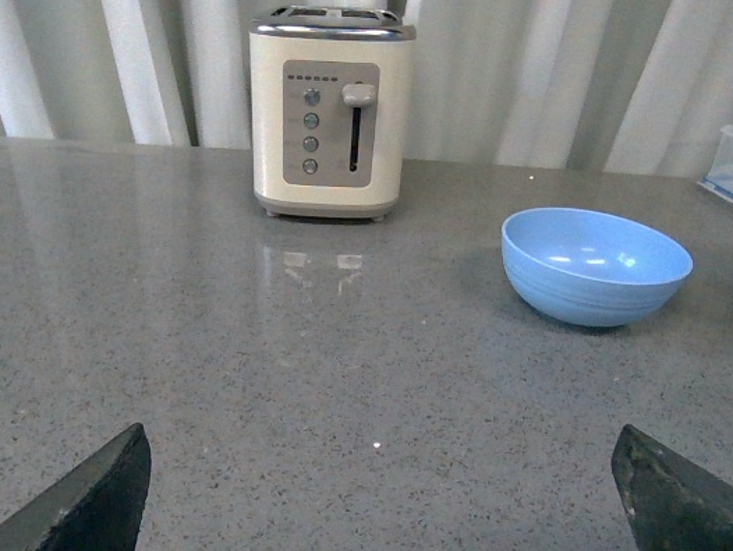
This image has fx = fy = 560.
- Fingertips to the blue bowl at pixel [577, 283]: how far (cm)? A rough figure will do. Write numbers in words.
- Thirty-one centimetres.
